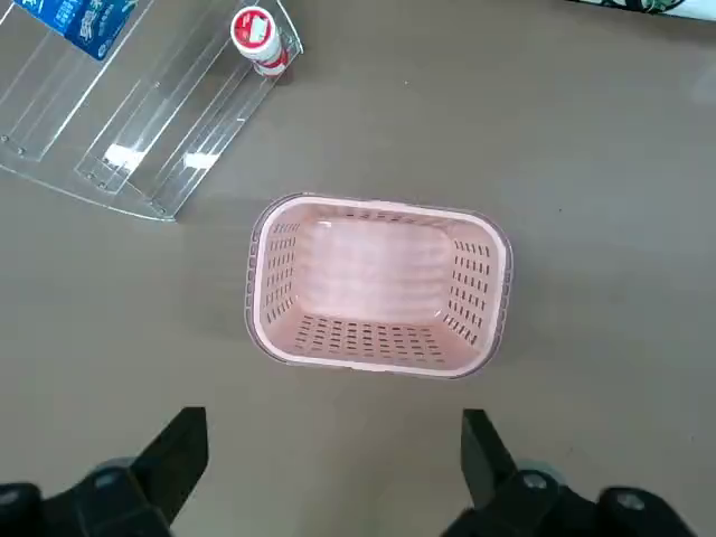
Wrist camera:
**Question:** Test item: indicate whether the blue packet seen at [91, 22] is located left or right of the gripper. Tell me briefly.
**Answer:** The blue packet seen at [91, 22]? left.

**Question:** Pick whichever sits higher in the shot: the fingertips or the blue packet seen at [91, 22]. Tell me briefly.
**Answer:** In the shot, the blue packet seen at [91, 22] appears higher than the fingertips.

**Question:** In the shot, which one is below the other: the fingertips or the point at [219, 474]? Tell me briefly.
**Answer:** In the shot, the point at [219, 474] is below the fingertips.

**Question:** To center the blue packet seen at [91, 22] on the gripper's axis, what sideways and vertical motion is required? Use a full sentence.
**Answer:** The gripper should go 24.1 cm to the left and 24.8 cm up.

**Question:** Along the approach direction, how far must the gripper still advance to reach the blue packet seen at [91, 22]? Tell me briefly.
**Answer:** The blue packet seen at [91, 22] is 26.5 cm ahead.

